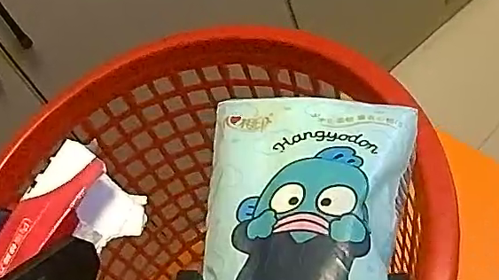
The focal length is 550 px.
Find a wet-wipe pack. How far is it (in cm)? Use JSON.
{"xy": [308, 175], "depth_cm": 12.1}
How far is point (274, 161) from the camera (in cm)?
12.7
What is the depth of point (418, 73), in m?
1.15
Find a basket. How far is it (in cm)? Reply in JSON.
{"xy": [146, 111], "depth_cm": 26.7}
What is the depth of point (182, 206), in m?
0.30
